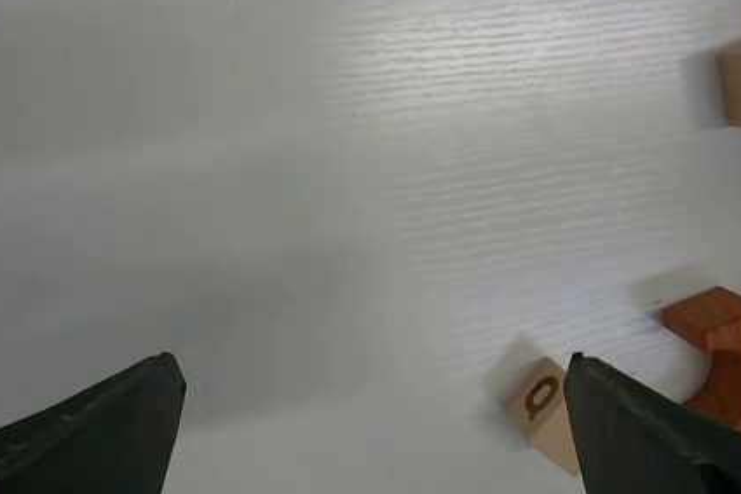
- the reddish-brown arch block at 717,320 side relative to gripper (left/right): right
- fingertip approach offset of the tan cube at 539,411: 5 centimetres
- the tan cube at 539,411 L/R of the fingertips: right
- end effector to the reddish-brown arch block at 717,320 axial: 8 centimetres
